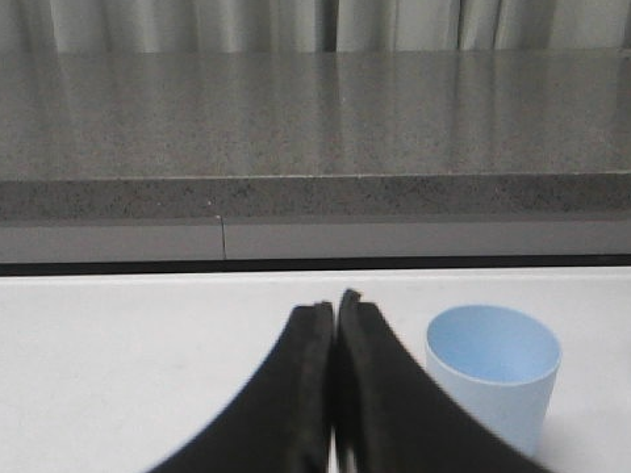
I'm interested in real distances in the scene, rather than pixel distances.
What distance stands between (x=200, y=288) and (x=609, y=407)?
340mm

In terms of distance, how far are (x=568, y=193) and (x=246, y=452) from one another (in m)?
0.549

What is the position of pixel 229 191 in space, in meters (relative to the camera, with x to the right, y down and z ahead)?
(-0.076, -0.040, 0.572)

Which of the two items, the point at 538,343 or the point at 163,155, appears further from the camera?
the point at 163,155

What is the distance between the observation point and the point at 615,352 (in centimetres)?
48.8

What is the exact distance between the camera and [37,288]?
59.2 cm

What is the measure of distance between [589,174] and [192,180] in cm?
34.8

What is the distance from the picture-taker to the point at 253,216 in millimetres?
583

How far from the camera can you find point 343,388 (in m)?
0.105

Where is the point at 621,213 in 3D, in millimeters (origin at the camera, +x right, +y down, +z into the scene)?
(276, -21, 578)

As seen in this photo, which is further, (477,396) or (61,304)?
(61,304)

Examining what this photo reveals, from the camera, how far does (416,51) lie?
112.6 centimetres

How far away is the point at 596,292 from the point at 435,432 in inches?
21.32

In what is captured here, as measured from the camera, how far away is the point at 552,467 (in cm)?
39.3

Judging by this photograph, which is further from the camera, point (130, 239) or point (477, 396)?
point (130, 239)

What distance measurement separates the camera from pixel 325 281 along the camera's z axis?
589mm

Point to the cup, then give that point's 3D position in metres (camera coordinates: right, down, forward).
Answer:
(493,364), at (0.112, 0.081, 0.411)

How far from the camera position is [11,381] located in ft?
1.557
